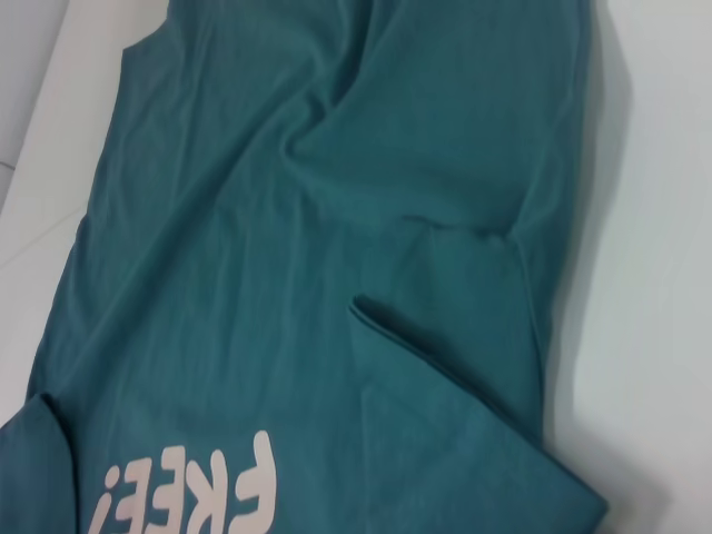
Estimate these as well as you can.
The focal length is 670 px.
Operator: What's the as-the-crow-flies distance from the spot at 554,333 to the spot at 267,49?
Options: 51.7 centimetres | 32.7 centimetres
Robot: 32.7 centimetres
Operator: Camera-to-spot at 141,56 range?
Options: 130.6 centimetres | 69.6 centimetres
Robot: 69.6 centimetres
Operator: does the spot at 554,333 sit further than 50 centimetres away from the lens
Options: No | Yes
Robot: No
